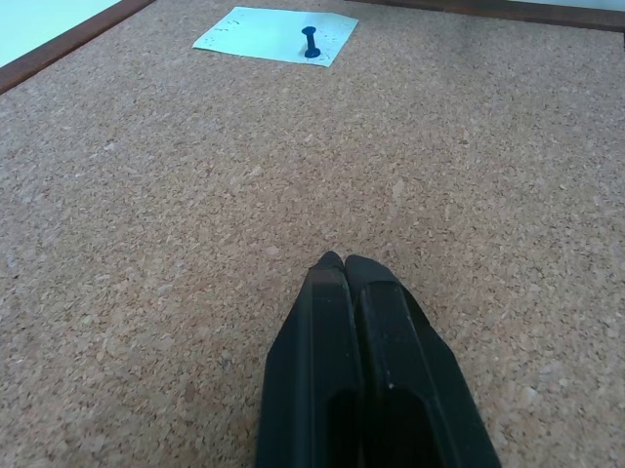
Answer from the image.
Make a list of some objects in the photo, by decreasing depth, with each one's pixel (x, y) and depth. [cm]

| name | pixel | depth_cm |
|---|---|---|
| white paper note | [266, 33] | 20.4 |
| blue push pin | [312, 52] | 18.6 |

